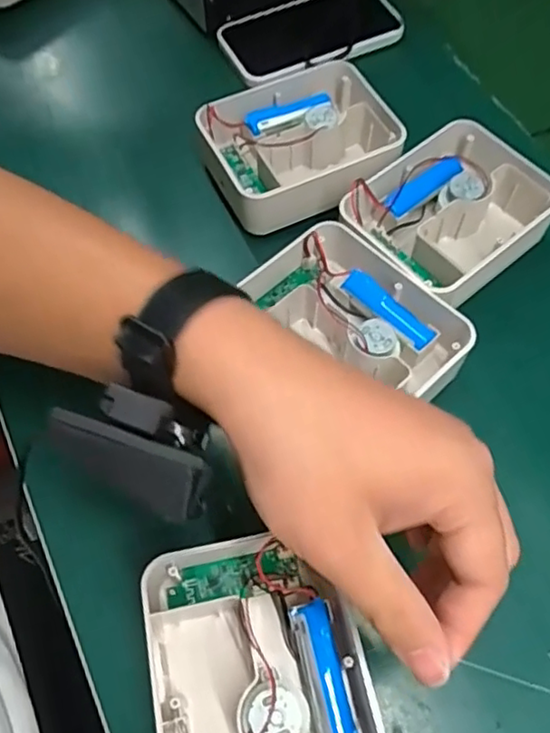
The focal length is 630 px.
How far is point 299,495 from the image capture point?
0.221 m

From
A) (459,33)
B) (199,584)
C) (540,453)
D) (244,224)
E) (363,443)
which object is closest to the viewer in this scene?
(363,443)

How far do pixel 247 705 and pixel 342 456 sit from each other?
0.140 metres

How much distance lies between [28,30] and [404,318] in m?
0.444

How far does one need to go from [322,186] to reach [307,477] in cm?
26.4

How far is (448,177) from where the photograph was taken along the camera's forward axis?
438 millimetres

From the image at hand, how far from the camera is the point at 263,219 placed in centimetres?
43.6

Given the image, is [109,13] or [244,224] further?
[109,13]

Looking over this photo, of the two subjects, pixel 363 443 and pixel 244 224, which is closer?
pixel 363 443

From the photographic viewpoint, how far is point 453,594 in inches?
9.41

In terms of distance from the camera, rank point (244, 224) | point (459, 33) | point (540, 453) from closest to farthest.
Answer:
1. point (540, 453)
2. point (244, 224)
3. point (459, 33)

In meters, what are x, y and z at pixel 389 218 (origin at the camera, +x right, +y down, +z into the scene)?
(0.078, -0.099, 0.427)

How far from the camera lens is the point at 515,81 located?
526mm

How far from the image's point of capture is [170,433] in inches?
9.51

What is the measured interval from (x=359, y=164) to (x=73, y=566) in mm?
311

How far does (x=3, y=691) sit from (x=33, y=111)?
1.474ft

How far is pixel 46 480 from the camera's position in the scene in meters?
0.327

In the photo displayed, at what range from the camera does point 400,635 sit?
9.16 inches

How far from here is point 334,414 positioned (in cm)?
22.0

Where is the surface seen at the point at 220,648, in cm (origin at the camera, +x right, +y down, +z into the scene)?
(-2.8, 14.5, 31.6)

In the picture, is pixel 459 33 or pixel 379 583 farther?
pixel 459 33

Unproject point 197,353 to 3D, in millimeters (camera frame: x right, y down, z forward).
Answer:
(-28, -4, 230)

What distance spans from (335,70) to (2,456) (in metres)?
0.819
